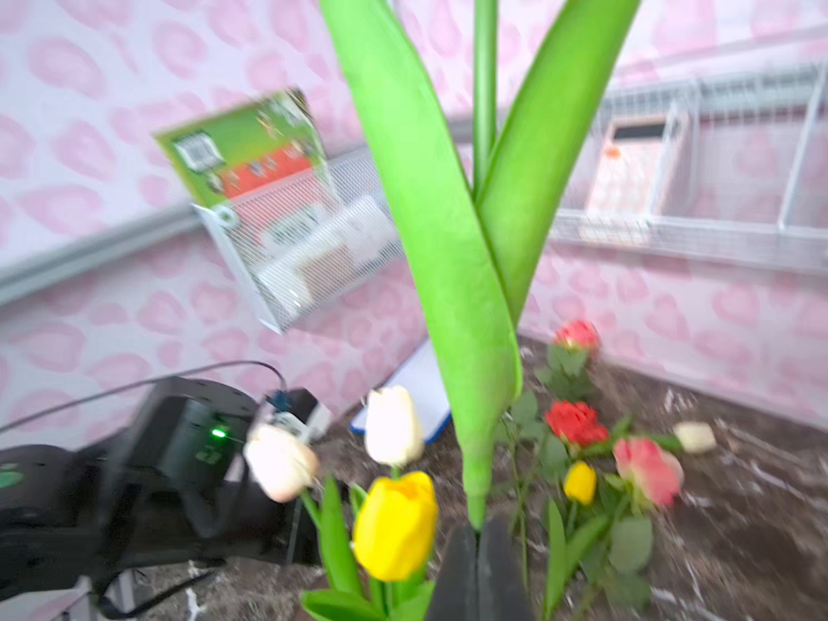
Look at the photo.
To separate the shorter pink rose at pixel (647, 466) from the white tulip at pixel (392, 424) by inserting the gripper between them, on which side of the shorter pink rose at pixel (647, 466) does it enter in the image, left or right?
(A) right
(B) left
B
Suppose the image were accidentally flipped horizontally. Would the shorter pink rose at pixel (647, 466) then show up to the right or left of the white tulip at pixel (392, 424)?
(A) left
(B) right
A
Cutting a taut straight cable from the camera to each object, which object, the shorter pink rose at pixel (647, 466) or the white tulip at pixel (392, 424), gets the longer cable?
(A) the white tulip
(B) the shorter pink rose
B
